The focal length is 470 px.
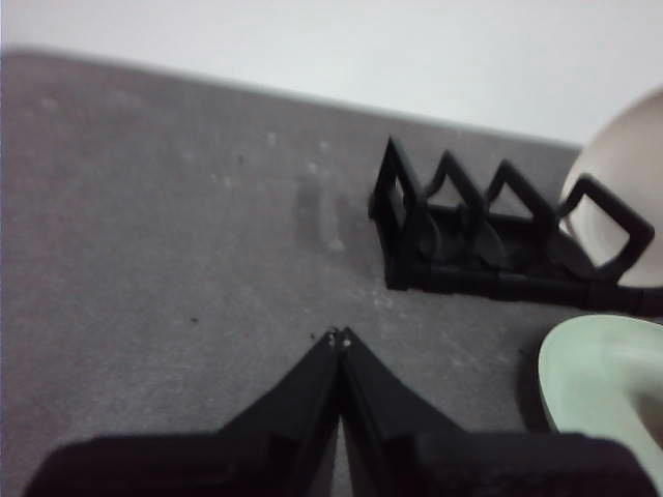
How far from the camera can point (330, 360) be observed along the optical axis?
4.31 inches

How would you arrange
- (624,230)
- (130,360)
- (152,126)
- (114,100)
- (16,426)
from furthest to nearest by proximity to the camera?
(114,100), (152,126), (624,230), (130,360), (16,426)

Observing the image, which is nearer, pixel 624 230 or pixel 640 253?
pixel 640 253

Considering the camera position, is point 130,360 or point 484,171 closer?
point 130,360

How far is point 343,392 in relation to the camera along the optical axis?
0.113 metres

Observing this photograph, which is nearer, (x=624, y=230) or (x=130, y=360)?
(x=130, y=360)

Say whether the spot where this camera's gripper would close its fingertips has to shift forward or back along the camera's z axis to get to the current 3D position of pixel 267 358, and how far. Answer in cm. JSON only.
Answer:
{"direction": "forward", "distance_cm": 14.5}

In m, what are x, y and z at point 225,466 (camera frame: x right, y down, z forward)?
(-0.013, 0.025, 0.053)

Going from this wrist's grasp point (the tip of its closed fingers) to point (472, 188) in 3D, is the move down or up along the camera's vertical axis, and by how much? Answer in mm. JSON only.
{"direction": "up", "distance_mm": 73}

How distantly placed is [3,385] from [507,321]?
0.316m

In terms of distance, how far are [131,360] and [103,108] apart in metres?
0.381

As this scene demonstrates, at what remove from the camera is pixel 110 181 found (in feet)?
1.324

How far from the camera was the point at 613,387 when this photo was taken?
311mm

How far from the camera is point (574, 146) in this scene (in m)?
0.806

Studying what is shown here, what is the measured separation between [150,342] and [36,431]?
70 millimetres

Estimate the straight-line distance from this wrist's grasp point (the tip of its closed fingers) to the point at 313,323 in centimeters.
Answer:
18.0

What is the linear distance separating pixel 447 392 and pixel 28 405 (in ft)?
0.727

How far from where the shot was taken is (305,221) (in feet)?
1.369

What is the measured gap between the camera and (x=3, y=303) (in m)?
0.273

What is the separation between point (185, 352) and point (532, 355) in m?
0.230

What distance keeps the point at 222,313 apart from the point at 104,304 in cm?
7.0

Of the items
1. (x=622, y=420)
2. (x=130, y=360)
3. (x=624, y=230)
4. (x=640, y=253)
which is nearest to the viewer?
(x=130, y=360)

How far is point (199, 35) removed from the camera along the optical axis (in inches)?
26.69

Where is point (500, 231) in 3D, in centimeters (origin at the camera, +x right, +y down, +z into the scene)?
(15.6, -1.7, 45.4)

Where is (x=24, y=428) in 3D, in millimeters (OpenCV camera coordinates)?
(-144, 82, 216)

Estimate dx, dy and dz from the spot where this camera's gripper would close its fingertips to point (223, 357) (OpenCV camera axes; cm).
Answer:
(-6.7, 3.6, 13.9)

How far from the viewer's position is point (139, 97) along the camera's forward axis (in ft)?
1.905
